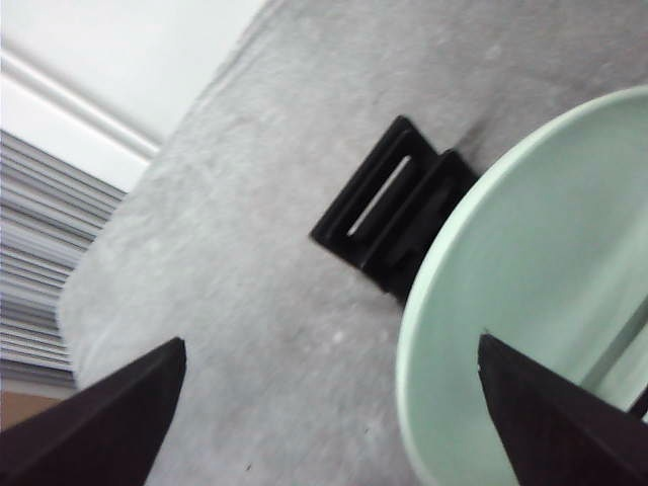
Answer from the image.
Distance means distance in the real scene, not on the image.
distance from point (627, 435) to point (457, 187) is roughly 29 centimeters
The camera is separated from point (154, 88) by 132 centimeters.
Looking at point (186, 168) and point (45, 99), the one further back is point (45, 99).
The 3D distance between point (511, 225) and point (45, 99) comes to 133 centimeters.
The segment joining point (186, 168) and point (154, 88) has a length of 81 centimeters.
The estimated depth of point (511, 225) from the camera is 18 centimeters.
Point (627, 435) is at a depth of 7 centimeters.
